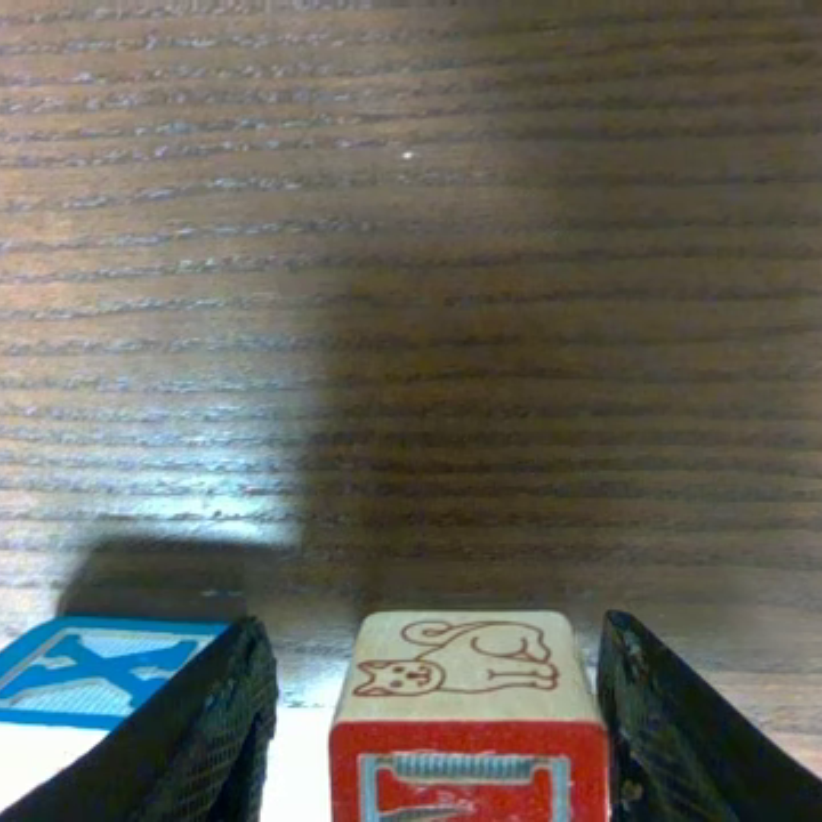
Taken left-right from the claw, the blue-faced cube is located 4.5 cm to the left.
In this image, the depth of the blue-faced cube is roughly 8.8 cm.
